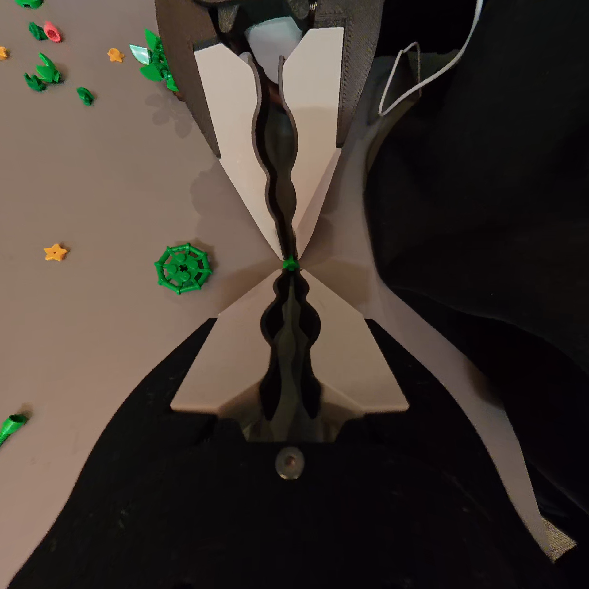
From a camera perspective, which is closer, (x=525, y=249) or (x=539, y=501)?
(x=525, y=249)

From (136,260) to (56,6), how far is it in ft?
0.647

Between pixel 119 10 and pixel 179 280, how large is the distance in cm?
21.6

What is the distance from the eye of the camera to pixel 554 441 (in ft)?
0.393

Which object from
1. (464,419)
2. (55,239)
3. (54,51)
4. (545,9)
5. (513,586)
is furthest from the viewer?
(54,51)

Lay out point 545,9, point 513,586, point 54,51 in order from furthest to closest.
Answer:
1. point 54,51
2. point 545,9
3. point 513,586

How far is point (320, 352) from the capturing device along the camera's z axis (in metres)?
0.080

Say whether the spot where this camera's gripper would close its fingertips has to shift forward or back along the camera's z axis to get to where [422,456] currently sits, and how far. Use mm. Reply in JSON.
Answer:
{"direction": "back", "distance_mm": 98}

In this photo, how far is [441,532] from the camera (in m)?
0.042

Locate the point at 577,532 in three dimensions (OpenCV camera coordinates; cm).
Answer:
(19.1, 16.1, 16.7)

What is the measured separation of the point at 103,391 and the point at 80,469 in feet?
0.113

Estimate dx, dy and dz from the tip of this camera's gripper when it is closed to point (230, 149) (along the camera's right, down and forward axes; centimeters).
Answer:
(-3.1, -5.6, -3.2)

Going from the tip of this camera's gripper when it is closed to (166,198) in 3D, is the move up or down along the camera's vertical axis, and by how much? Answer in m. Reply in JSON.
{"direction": "up", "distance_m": 0.046}

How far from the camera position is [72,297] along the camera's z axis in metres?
0.132

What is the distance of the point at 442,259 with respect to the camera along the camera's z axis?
0.442 feet

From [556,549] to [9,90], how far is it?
44.8 centimetres

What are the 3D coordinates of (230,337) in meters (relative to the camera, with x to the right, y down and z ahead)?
(-0.022, 0.015, 0.086)

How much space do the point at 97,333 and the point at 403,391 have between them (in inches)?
5.80

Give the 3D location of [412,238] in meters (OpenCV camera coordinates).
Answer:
(0.072, -0.034, 0.151)

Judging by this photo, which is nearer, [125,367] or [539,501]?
[125,367]

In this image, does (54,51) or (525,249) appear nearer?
(525,249)

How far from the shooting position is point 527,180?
11.2 centimetres

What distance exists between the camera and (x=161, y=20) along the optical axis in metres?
0.101

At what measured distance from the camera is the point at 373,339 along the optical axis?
0.086 meters

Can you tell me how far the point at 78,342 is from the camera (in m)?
0.127

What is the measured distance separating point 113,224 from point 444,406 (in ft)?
0.591

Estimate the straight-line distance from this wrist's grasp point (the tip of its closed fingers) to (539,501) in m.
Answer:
0.224
